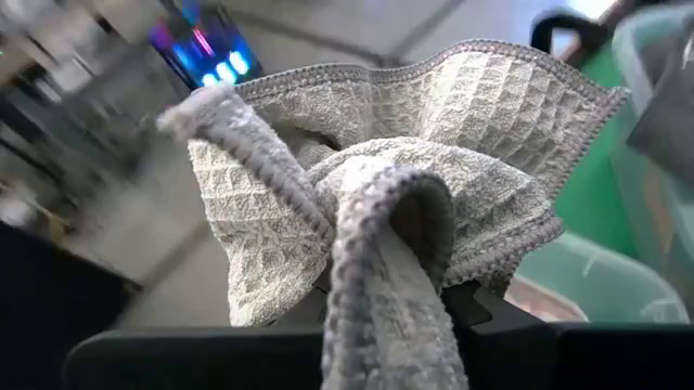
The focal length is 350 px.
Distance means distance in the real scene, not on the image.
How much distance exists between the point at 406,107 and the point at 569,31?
0.521 metres

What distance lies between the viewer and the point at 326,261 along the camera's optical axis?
9.6 cm

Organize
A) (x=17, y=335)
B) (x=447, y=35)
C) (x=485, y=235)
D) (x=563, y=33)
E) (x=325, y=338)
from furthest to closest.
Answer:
(x=447, y=35)
(x=17, y=335)
(x=563, y=33)
(x=485, y=235)
(x=325, y=338)

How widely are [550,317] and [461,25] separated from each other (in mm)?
2193

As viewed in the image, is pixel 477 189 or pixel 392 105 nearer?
pixel 477 189

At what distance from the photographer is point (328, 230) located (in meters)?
0.091

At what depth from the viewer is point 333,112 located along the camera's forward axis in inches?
5.24

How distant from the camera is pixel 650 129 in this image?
8.42 inches

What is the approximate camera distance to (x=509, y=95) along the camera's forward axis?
0.118 meters

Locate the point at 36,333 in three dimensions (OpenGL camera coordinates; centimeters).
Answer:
(-119.0, -51.2, -131.9)

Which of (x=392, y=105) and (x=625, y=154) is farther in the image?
(x=625, y=154)

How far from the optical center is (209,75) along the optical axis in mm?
2479

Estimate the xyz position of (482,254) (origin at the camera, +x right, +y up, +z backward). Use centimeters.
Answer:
(3.4, -1.5, -9.2)

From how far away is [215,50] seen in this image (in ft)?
7.998

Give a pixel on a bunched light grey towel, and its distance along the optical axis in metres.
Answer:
(369,238), 0.065 metres

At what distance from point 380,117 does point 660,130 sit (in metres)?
0.192

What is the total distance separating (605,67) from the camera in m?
0.467

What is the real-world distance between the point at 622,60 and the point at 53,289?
1.896 metres
